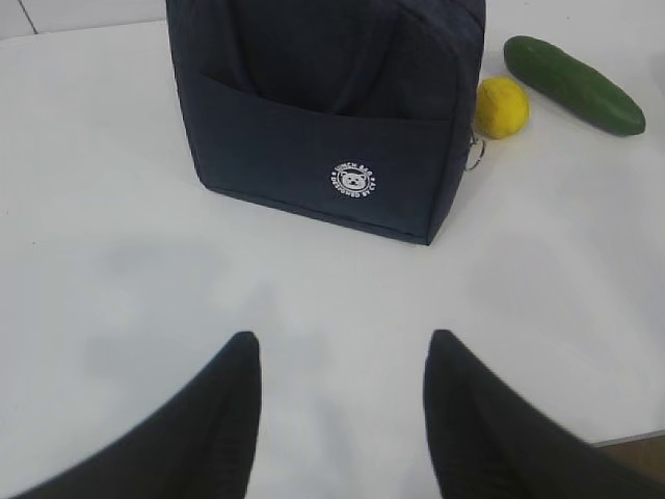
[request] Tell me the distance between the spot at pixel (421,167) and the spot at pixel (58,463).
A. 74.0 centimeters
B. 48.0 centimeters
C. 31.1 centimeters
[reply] C. 31.1 centimeters
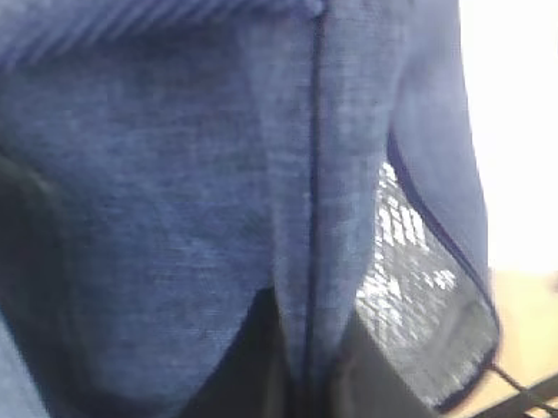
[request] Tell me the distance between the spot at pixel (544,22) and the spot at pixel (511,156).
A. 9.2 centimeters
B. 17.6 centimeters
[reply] A. 9.2 centimeters
